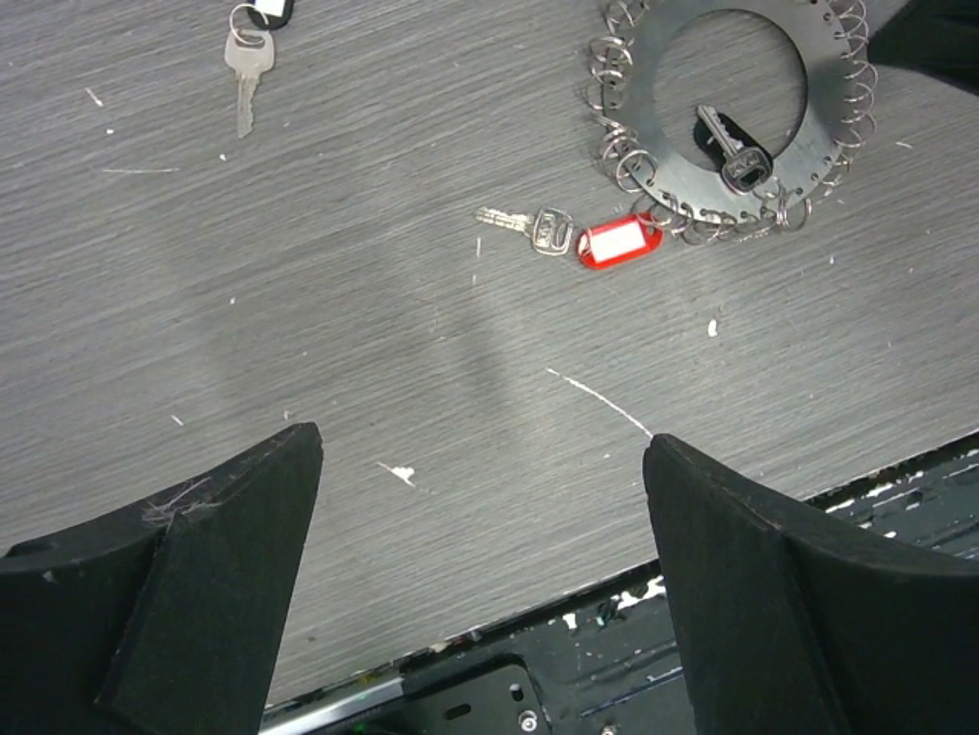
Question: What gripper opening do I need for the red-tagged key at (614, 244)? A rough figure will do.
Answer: 2 cm.

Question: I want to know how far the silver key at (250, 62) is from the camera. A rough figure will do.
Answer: 30 cm.

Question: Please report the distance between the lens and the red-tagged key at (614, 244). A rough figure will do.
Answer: 32 cm.

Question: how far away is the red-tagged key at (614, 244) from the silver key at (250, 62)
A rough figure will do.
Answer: 21 cm.

